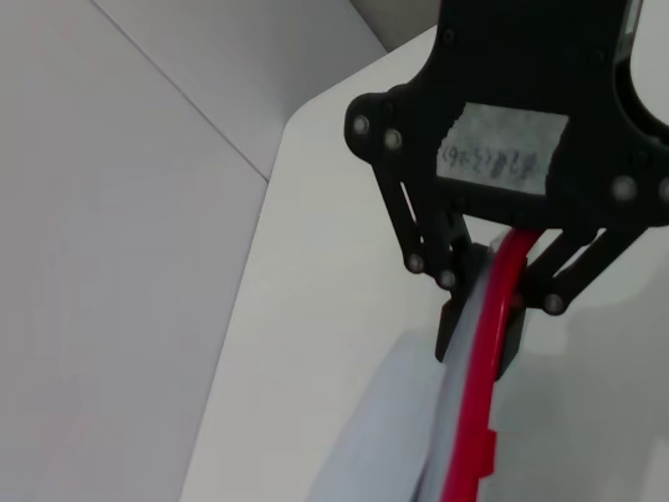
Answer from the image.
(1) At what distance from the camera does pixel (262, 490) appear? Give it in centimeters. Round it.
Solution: 34
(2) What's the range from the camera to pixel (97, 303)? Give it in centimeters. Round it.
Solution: 38
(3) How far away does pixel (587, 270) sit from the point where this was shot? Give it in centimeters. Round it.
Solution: 13
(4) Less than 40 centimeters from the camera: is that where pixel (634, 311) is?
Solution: Yes.
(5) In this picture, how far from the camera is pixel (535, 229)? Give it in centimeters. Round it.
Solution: 13
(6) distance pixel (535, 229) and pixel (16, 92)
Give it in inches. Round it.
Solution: 12
